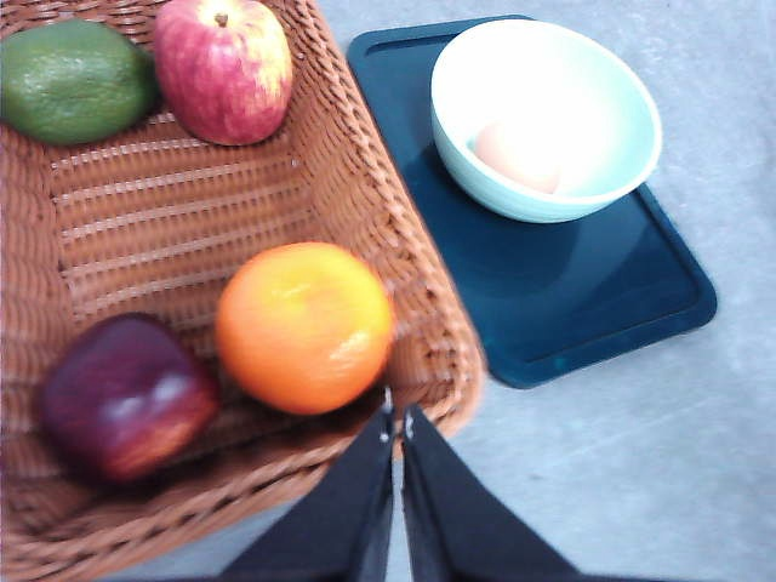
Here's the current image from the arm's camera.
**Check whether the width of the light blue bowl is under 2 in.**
No.

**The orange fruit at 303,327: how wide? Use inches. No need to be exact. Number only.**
3

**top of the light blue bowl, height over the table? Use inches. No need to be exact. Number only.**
2

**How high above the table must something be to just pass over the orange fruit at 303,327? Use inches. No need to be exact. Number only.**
3

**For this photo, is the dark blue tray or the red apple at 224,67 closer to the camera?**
red apple

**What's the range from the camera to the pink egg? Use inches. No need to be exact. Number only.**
15

